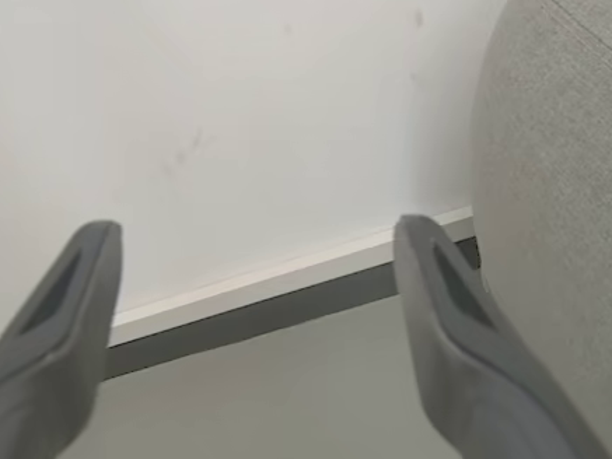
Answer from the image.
What's the z-distance of the spot at (167, 444) from the camera? Round it.
Approximately 56 centimetres.
Let me know how far beyond the spot at (70, 354) the spot at (380, 39) sits along the viewing direction. Round it.
Approximately 38 centimetres.
Compute the depth of the spot at (251, 454) in camera coordinates. Round it.
Approximately 54 centimetres.
Give me the depth of the spot at (507, 132). Round it.
Approximately 33 centimetres.
Compare the depth of the spot at (570, 246) and the spot at (136, 430). Which is farther?
The spot at (136, 430).
How far is the spot at (70, 354) from the spot at (167, 444)? Round it.
Approximately 51 centimetres.
How far apart are the spot at (570, 246) and the spot at (507, 132) in real space, point to point? Round it.
Approximately 8 centimetres.
how far between the spot at (380, 39) and the spot at (136, 430)
Round it.
Approximately 38 centimetres.
